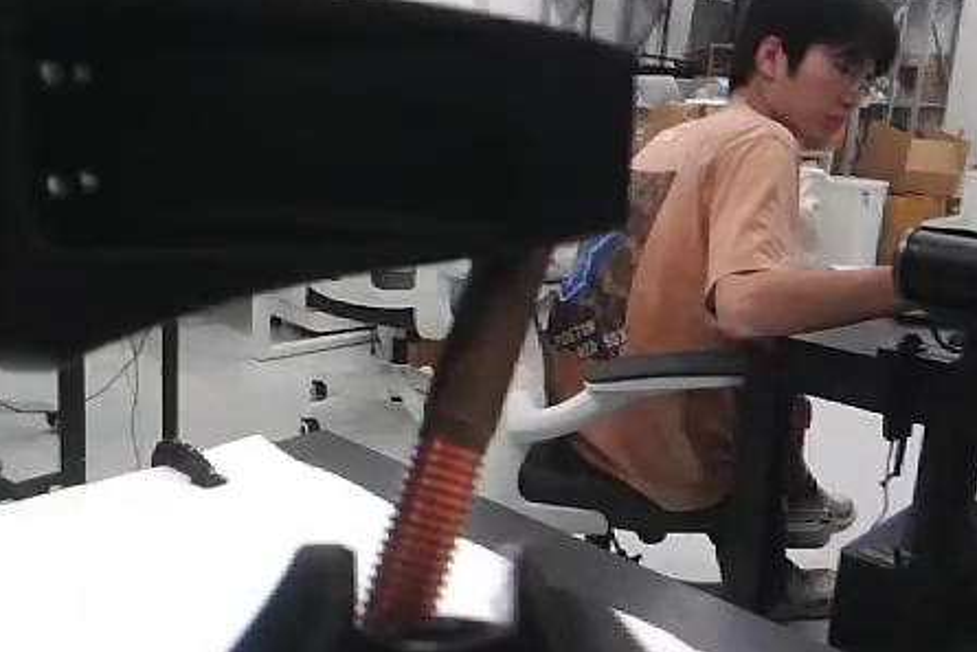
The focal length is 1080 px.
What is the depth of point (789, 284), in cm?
130.1
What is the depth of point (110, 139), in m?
0.12
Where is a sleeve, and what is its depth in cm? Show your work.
Position in the image: (751, 198)
Edge pixels: (707, 217), (795, 219)
Apparent size = √((795 − 707)² + (219 − 217)²) = 88 px
Actual size ≈ 10.9 cm
Depth = focal length × actual size / apparent size = 1080 × 10.9 / 88 = 133.8 cm
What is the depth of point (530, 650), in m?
0.10
